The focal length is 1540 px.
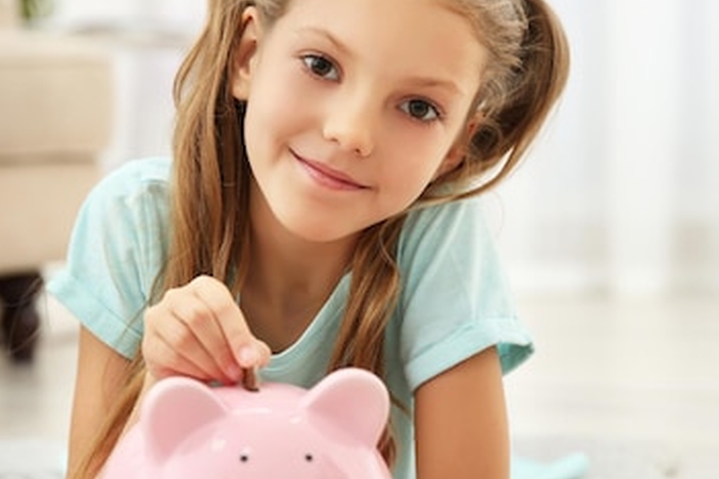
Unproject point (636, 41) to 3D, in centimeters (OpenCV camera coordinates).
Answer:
(61, -43, 337)

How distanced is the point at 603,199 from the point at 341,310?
2.41 metres

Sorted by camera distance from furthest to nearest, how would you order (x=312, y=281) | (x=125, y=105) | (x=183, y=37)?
(x=125, y=105), (x=183, y=37), (x=312, y=281)

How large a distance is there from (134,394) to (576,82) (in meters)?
2.52

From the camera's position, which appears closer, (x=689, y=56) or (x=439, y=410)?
(x=439, y=410)

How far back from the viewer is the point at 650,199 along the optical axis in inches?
133

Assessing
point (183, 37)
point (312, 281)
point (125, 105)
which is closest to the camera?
point (312, 281)

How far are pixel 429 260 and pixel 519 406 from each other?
897 millimetres

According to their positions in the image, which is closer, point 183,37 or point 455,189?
point 455,189

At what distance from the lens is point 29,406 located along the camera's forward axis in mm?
2005

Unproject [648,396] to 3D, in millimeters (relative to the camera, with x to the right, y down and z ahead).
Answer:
(394, 214, 2092)

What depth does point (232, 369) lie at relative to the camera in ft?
3.06

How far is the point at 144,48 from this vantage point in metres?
3.10

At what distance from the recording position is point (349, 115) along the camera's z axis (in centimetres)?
101

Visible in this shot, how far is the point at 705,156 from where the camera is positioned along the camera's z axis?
338cm

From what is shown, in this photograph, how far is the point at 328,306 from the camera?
1.16m

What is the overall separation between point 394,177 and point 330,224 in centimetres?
6

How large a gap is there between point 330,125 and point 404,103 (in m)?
0.06

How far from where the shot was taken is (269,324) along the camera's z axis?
1.20 meters

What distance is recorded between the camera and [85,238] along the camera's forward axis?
118 centimetres

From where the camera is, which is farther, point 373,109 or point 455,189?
point 455,189

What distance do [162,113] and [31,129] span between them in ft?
4.79

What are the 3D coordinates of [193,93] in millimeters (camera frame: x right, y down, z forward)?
(-127, -112, 1179)
